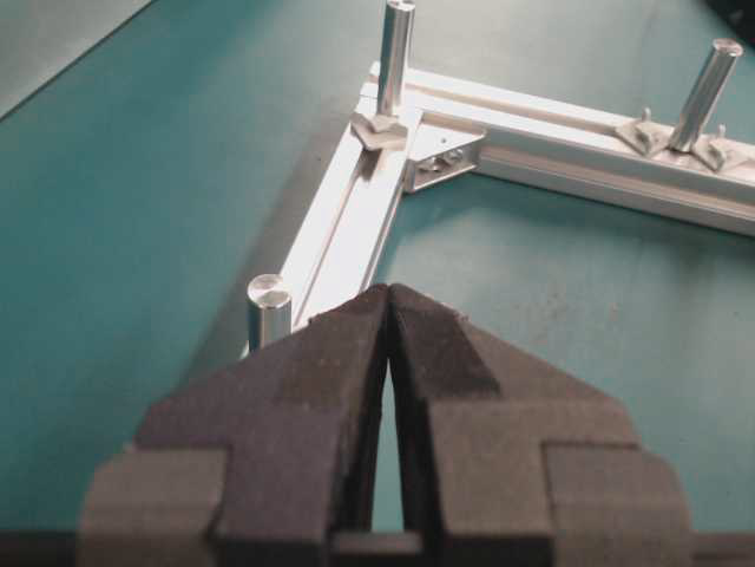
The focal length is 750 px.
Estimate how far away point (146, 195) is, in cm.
33.5
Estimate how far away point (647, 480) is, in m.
0.068
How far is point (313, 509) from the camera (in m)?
0.066
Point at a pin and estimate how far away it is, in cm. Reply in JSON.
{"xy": [269, 310], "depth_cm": 19.6}
